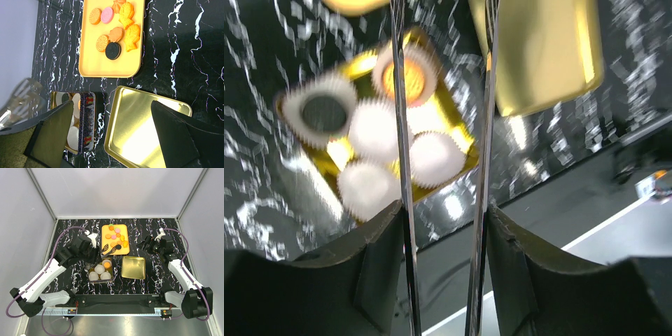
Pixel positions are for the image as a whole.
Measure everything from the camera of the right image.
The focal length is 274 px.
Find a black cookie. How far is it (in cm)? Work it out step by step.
Position in the image: (324, 113)
Opposite edges: (312, 128), (337, 101)
Apparent span = sqrt((337 - 312)**2 + (128 - 101)**2) = 37 px
True span ~ 4.1 cm
Depth = focal length * true span / apparent span = 274 * 4.1 / 37 = 30.4 cm
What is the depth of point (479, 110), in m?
0.38
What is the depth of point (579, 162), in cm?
44.2
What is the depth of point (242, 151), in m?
0.30
